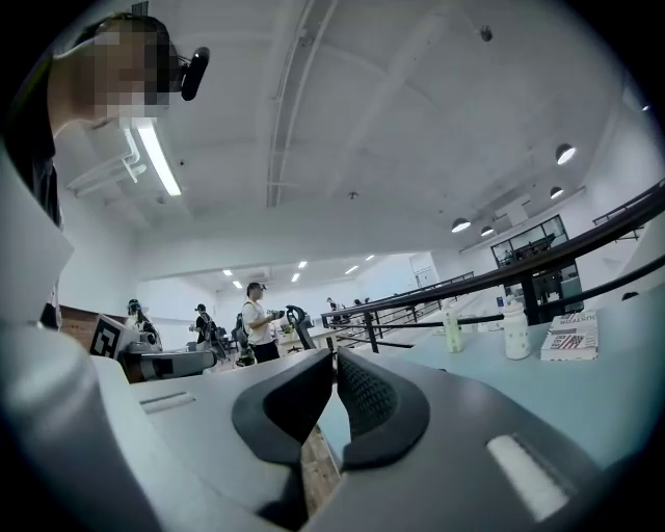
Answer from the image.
Q1. By what amount is pixel [208, 238] deeper than pixel [232, 163] (metres)? Return JSON.
A1. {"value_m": 0.62}

Q2. camera distance: pixel [224, 206] less than pixel [379, 234]? Return JSON.
A2. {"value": true}

Q3. depth check: pixel [215, 173] beyond pixel [231, 138]? Return JSON.
A3. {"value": true}

Q4. What's the 3D distance pixel [215, 173] to pixel [379, 234] (metres)? Return JSON.
A4. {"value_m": 3.88}

Q5. From the camera, how far is pixel [254, 141] (metres)? Return JSON.
A5. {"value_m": 1.84}

